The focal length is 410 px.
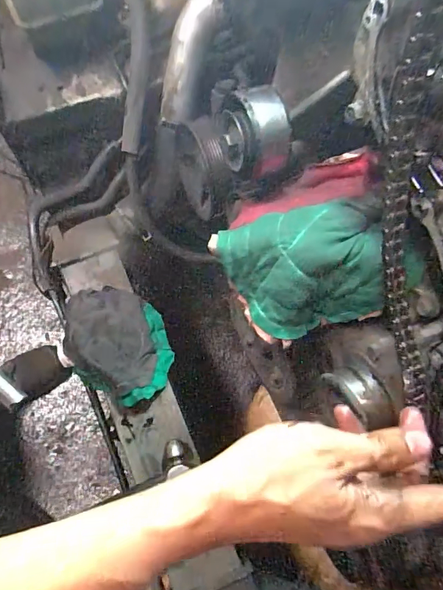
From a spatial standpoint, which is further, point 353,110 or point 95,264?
point 95,264

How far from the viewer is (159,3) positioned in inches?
26.51

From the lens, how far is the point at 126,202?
67.8 cm

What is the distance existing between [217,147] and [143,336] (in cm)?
27.5

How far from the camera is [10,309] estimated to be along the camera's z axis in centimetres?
102.5

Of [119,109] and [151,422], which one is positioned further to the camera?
[119,109]

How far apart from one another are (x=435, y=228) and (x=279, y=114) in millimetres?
168

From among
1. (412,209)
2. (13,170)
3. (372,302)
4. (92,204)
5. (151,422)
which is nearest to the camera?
(412,209)

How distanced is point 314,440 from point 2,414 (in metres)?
0.939

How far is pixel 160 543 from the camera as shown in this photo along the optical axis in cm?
19.9

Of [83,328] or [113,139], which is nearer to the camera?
[83,328]

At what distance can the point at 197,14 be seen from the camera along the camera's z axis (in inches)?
21.47

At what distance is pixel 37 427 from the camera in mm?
932

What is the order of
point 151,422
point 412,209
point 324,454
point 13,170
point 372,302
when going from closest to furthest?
point 324,454
point 412,209
point 372,302
point 151,422
point 13,170

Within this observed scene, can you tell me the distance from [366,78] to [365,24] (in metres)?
0.029

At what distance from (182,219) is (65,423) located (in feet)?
1.927

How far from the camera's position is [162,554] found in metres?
0.200

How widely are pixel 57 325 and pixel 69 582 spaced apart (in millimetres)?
904

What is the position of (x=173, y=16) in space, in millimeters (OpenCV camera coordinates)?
(-75, -423, 659)

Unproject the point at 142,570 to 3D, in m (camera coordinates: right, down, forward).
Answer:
(-0.040, 0.140, 0.196)

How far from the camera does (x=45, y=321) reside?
102.8 centimetres

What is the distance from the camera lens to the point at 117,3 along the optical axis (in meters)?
0.691

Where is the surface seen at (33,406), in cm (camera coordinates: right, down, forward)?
(-44.8, 26.6, 94.4)
